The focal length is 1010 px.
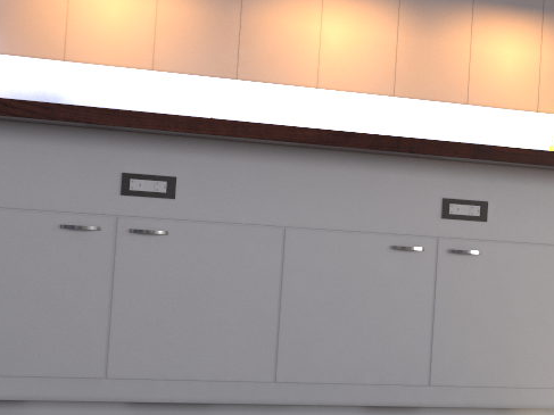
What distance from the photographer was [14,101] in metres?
2.83

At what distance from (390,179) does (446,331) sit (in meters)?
0.53

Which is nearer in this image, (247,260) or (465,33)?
(247,260)

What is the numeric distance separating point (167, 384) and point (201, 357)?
13 cm

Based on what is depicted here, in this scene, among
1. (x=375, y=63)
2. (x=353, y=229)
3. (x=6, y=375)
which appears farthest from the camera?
(x=375, y=63)

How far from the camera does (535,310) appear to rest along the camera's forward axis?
335 centimetres

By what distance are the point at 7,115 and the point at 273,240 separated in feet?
2.87

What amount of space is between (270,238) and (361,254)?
0.30m

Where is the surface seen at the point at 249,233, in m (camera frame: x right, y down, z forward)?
(-0.08, 0.08, 3.11)

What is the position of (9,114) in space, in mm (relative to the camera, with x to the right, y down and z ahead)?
(-742, -259, 2827)

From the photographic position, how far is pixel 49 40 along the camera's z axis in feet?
18.3

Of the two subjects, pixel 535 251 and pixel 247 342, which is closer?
pixel 247 342

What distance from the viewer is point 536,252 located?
11.0 ft

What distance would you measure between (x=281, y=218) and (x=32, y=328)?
2.66ft

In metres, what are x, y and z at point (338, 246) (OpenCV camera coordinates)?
(0.19, 0.12, 3.18)

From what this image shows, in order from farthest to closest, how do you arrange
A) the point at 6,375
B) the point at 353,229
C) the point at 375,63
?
the point at 375,63, the point at 353,229, the point at 6,375

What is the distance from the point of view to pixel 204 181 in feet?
10.1

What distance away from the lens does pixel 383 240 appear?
3218mm

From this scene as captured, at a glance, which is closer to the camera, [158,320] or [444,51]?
[158,320]

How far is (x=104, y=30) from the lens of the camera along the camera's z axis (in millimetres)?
5654

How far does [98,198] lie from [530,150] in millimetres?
1373

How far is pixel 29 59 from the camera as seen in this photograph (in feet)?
18.4

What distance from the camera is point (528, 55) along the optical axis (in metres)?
6.30
